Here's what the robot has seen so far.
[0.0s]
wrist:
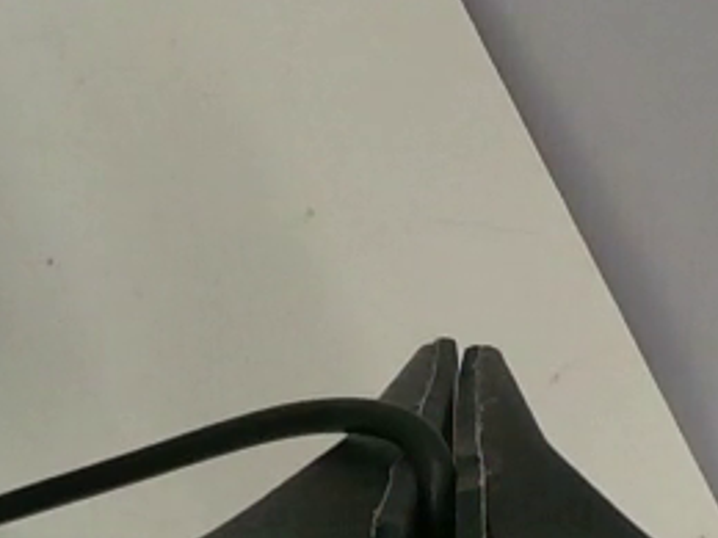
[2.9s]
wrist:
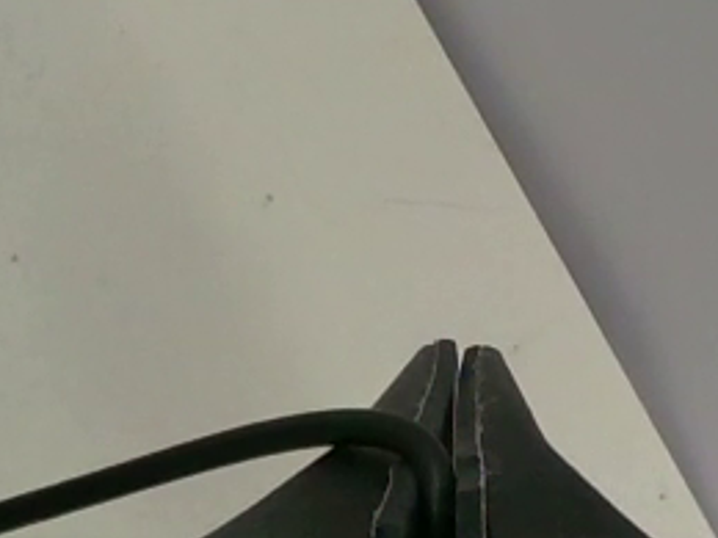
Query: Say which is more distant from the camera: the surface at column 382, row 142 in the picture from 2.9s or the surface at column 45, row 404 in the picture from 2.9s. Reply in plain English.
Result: The surface at column 382, row 142 in the picture from 2.9s is further.
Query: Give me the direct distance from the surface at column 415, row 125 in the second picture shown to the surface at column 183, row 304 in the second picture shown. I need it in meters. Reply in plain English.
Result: Straight line: 0.198 m.
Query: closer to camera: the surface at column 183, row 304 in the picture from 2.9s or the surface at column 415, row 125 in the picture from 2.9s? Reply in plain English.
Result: The nearer one is the surface at column 183, row 304 in the picture from 2.9s.
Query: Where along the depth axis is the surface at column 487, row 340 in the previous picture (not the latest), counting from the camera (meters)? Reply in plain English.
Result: Its depth is about 0.631 m.
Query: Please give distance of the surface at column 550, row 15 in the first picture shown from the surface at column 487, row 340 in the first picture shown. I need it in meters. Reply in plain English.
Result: About 0.210 m.
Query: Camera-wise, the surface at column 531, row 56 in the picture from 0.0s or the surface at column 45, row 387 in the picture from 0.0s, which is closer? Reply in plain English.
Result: Looks like the surface at column 45, row 387 in the picture from 0.0s.
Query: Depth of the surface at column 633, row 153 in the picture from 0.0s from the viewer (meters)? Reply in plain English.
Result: Roughly 0.640 m.
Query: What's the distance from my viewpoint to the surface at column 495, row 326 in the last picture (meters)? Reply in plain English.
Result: Maybe 0.662 m.
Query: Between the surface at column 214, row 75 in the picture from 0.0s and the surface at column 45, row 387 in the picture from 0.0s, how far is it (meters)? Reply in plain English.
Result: 0.202 m
